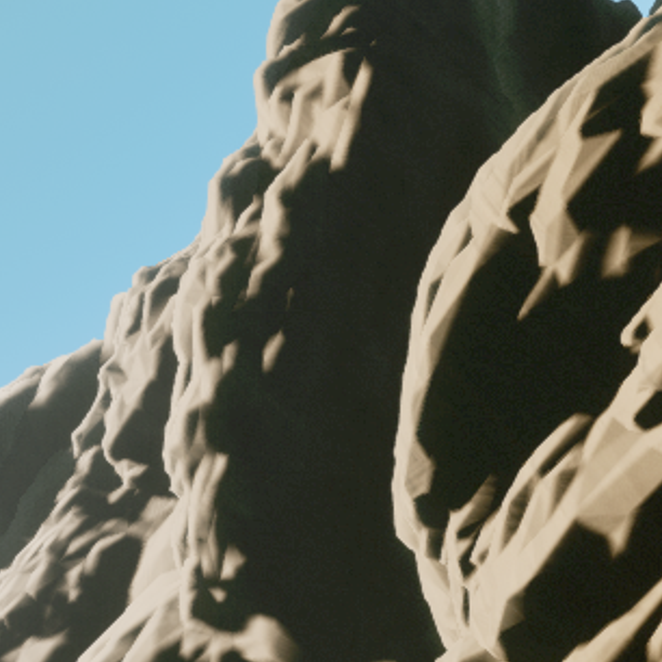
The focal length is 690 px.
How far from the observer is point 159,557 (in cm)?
4711

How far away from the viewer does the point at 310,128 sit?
3905 cm

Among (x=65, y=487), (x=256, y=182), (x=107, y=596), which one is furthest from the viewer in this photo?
(x=65, y=487)

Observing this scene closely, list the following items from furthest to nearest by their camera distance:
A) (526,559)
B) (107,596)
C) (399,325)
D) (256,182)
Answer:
(107,596) → (256,182) → (399,325) → (526,559)

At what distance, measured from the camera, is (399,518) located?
2045 centimetres

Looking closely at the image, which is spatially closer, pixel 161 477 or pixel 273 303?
pixel 273 303

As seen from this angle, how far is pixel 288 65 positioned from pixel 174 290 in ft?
73.5

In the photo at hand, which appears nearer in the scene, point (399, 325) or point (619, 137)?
point (619, 137)

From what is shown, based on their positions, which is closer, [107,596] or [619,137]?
[619,137]

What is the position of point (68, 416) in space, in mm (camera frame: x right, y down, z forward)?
(-28001, 9677, 77911)

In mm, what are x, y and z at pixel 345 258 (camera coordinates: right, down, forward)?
(846, -3386, 34620)

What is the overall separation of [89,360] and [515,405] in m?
70.1

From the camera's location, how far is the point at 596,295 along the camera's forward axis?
15.2 metres

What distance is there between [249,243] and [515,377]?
2551 centimetres

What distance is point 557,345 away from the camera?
1588 cm

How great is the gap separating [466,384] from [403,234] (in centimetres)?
1849

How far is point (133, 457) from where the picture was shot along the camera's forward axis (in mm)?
56404

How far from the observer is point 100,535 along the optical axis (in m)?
54.9

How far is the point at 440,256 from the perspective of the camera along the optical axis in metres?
19.4

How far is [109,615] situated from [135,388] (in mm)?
18026

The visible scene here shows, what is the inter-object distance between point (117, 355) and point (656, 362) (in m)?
56.4

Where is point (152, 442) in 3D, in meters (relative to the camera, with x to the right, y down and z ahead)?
(-14.05, 9.20, 56.75)

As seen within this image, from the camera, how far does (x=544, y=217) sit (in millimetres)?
15837
